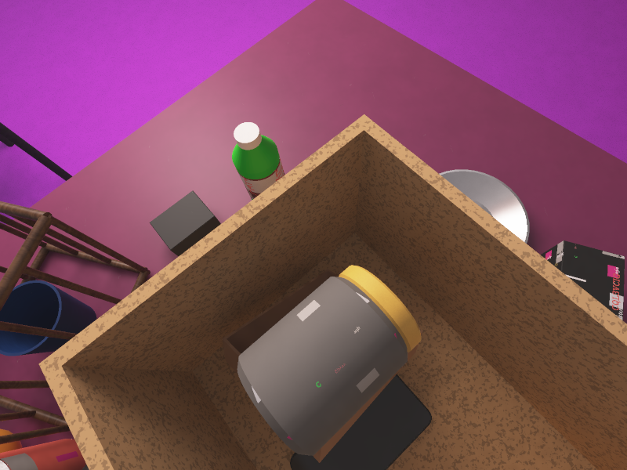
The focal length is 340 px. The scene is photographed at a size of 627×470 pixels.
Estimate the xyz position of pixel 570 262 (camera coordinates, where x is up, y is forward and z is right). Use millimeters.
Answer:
(-29, 374, 281)

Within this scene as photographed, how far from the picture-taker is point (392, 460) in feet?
1.210

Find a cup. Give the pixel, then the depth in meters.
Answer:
(41, 313), 0.445 meters

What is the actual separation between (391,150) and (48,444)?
0.469m

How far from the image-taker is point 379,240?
42.5 centimetres

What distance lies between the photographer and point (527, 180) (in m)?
0.497

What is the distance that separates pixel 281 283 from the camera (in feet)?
1.380

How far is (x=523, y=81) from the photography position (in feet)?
4.417

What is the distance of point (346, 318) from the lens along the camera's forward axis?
0.229 meters

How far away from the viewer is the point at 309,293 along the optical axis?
0.420 metres

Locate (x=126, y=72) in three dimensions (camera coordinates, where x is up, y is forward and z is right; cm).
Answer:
(72.7, 153.4, -83.5)

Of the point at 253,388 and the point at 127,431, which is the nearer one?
the point at 253,388

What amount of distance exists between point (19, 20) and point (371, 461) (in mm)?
2456

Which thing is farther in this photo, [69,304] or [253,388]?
[69,304]

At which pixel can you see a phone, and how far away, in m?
(375, 433), 0.380 m

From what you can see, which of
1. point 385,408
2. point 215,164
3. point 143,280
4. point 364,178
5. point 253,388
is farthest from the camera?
point 215,164

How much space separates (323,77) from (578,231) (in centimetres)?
45.7

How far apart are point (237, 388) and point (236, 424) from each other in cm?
3.9

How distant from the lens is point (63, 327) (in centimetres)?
39.7

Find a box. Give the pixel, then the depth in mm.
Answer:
(185, 223), 460 mm

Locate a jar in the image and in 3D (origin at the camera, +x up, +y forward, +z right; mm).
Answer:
(327, 358), at (-79, 220, 9)
